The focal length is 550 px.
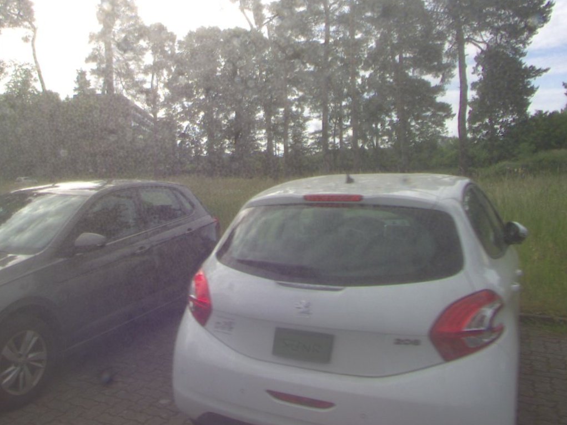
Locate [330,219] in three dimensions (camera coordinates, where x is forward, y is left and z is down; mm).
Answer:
(2884, -226, 33)

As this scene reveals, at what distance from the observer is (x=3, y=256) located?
3658mm

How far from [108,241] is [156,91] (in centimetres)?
5274

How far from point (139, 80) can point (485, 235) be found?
60.4 metres

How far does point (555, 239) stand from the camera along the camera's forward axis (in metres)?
9.40

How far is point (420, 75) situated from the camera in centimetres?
4821

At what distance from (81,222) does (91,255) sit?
0.27 m

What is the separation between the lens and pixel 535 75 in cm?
4276

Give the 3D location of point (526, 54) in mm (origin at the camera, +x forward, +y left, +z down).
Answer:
(44131, -17813, -11520)

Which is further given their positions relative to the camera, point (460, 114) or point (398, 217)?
point (460, 114)

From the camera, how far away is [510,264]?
329cm

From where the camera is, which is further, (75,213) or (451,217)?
(75,213)

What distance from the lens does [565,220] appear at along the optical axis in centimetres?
948

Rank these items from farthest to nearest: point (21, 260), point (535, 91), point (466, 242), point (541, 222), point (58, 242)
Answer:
point (535, 91) → point (541, 222) → point (58, 242) → point (21, 260) → point (466, 242)

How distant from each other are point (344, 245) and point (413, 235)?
0.35 metres

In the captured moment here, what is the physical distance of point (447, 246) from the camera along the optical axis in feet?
8.76

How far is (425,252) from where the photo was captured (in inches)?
106

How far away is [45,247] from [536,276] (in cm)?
517

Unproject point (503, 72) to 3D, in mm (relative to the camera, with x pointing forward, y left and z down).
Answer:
(44442, -16320, -10314)

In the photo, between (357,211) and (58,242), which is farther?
(58,242)

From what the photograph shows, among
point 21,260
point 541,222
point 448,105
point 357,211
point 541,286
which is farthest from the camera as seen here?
point 448,105

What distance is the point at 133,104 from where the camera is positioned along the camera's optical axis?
190 ft

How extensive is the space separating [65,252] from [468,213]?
2714 millimetres
